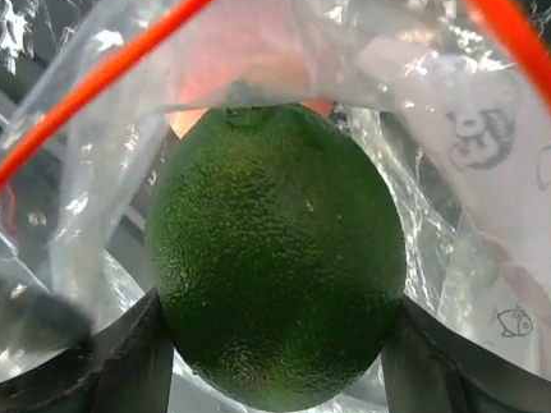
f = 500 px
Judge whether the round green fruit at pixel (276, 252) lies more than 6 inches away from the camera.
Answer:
No
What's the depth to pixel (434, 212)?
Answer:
Around 8.8 inches
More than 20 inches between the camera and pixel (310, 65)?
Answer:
No
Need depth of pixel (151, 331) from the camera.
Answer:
Around 4.3 inches
